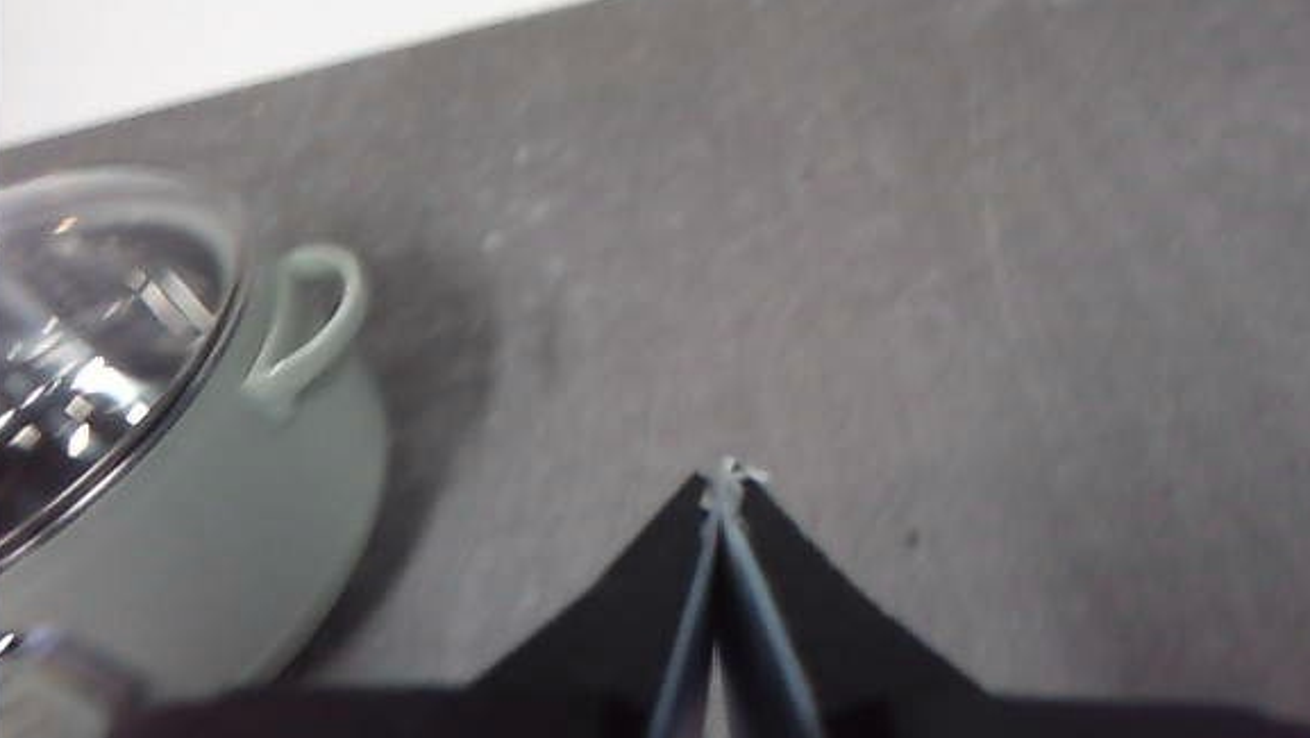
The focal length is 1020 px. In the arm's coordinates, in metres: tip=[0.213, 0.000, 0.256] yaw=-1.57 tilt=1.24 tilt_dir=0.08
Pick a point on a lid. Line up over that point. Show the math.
Lid: at (114, 266)
Going straight down, the gripper lands: below the picture
Offset right in the picture ~ -0.291 m
Offset up in the picture ~ 0.262 m
Picture right, in the arm's axes = (cos(yaw), sin(yaw)) = (cos(-1.57), sin(-1.57)) = (0.001, -1.000)
Picture up, in the arm's axes = (-sin(yaw), cos(yaw)) = (1.000, 0.001)
Move = offset right * picture right + offset up * picture up = -0.291 * (0.001, -1.000) + 0.262 * (1.000, 0.001) = (0.262, 0.291) m
Target = tip + move = (0.213, 0.000) + (0.262, 0.291) = (0.475, 0.291) m
Distance to move = sqrt(0.262**2 + 0.291**2) = 0.392 m
Lined up before moving (within 0.02 m)? 0.392 >= 0.02, so no
